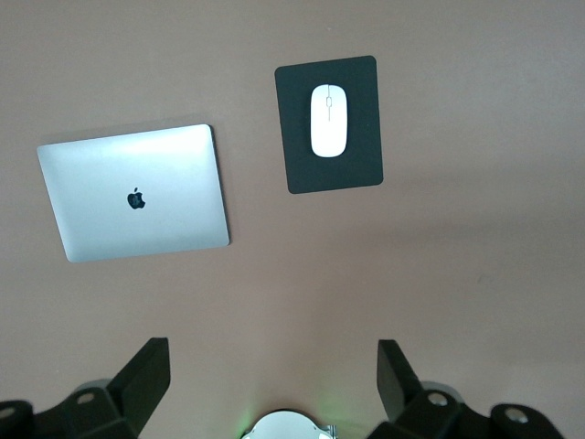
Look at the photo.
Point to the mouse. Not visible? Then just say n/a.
(327,120)
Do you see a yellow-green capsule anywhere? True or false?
false
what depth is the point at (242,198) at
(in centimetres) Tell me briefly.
Close to 62.1 centimetres.
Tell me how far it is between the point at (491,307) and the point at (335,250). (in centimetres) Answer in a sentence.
I'd say 31.8 centimetres.
